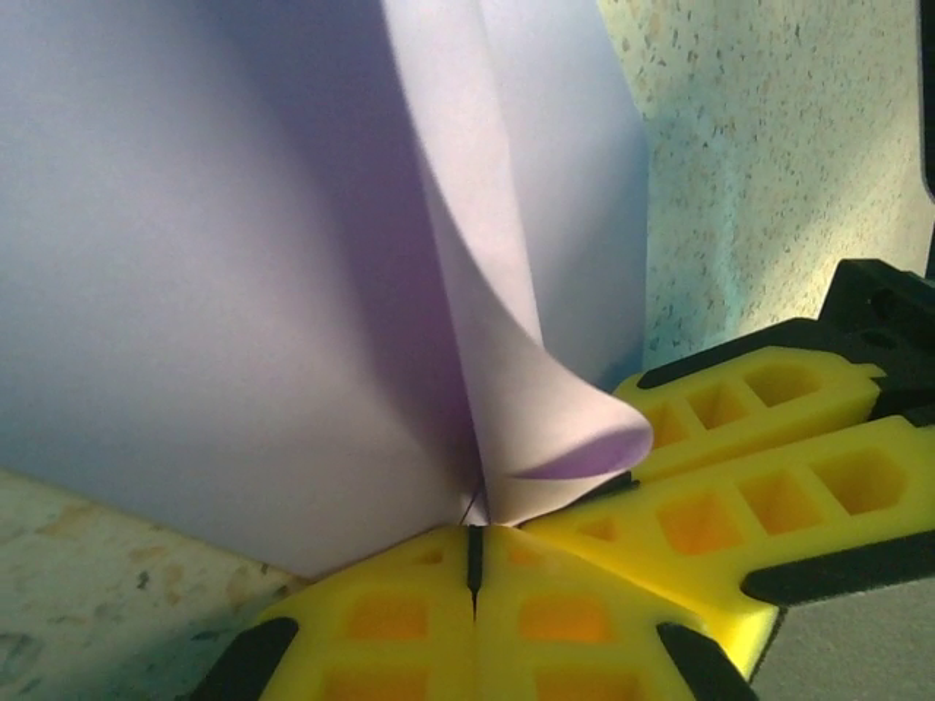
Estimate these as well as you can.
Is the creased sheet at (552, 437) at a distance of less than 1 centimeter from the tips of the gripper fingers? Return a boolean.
false
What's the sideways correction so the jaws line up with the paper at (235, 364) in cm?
left by 2.7 centimeters
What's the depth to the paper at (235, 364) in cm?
~6.2 centimeters
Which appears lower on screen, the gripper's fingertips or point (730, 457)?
the gripper's fingertips
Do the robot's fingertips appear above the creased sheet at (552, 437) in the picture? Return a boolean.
false
